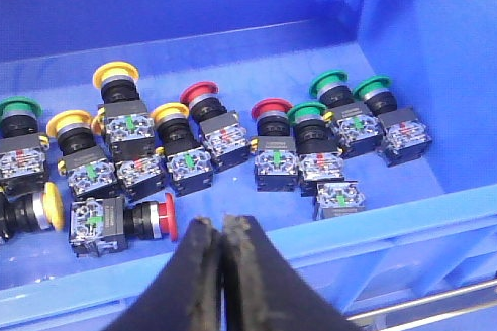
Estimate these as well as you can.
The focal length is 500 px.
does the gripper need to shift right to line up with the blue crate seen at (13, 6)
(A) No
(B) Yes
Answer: (A)
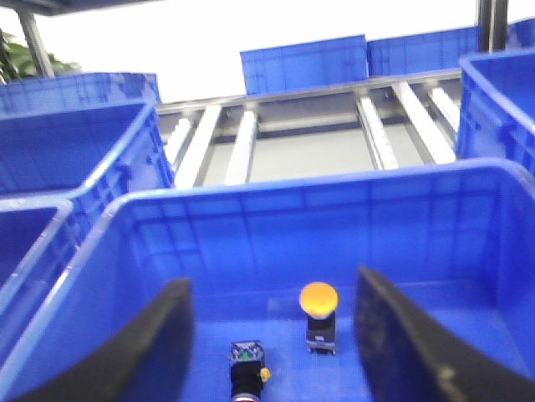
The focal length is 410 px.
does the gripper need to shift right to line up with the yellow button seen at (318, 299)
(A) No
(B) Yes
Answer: (B)
